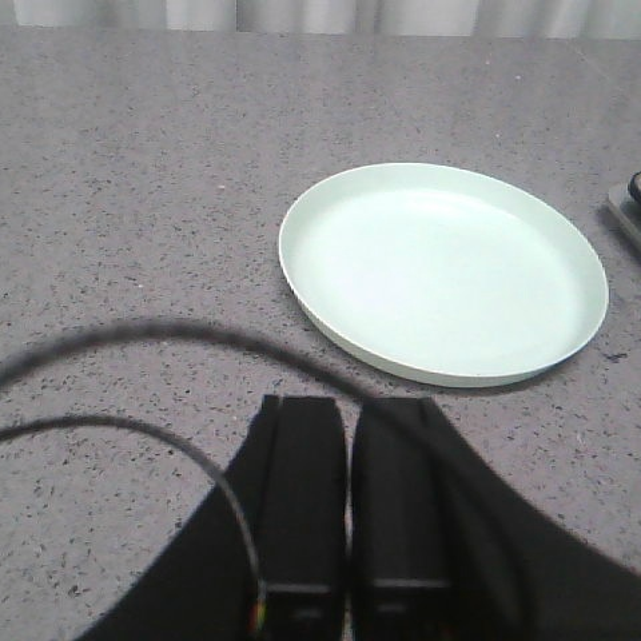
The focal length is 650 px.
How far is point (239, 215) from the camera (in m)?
0.407
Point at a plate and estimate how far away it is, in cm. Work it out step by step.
Location: (442, 274)
Opposite edges: (279, 235), (603, 316)
Apparent span = √((603 - 279)² + (316 - 235)²) = 334 px
Real span ≈ 17.8 cm
Distance from the camera = focal length × real span / apparent span = 650 × 17.8 / 334 = 34.6 cm
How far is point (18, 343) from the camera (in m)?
0.313
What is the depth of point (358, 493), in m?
0.094
